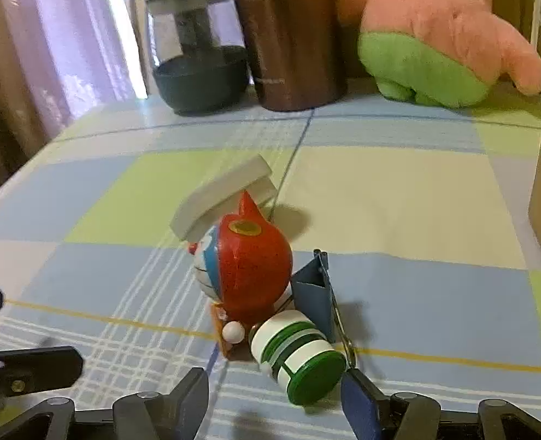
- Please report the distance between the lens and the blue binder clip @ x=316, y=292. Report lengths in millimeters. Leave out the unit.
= 177
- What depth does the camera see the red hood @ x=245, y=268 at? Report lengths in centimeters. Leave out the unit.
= 16.9
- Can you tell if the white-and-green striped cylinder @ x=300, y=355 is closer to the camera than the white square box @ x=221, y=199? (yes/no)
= yes
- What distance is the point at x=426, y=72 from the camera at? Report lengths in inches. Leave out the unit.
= 14.5
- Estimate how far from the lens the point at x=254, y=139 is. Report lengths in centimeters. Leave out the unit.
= 40.8
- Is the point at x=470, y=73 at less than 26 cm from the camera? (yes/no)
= no
